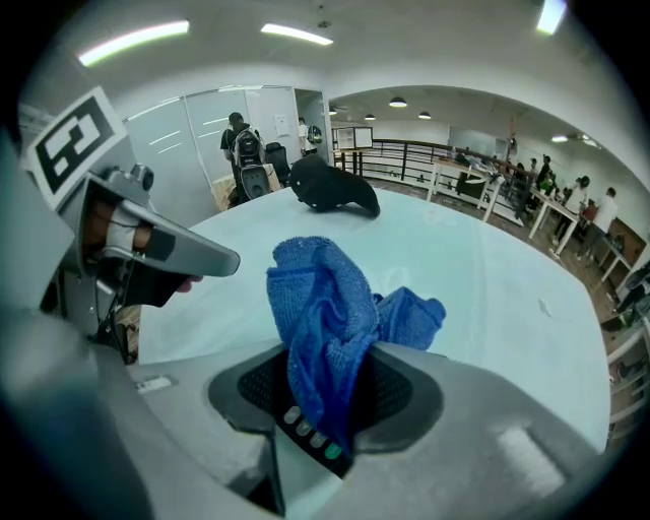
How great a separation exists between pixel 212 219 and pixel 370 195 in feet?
1.759

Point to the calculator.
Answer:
(308, 438)

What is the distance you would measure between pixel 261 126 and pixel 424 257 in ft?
11.809

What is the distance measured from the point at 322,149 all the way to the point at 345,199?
4135 mm

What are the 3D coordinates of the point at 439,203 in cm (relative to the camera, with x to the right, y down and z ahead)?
(196.3, -102.6, 224.0)

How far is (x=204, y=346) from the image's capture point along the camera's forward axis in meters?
0.156

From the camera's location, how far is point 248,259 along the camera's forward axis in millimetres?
286

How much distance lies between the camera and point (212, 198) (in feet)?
7.698

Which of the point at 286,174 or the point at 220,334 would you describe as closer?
the point at 220,334

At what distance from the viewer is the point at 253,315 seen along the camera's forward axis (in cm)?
19.3

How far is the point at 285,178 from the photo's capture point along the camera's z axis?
268.8 cm

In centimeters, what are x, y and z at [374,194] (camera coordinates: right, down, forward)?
(9.3, -13.4, 28.1)

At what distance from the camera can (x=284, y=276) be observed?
0.079 meters

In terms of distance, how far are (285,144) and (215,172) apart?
1.551m

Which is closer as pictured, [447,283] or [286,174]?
[447,283]

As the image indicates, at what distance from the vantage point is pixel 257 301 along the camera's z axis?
211mm

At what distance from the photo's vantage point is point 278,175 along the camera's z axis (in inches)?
107.95

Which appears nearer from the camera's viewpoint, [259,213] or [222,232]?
[222,232]

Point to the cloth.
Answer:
(326, 326)
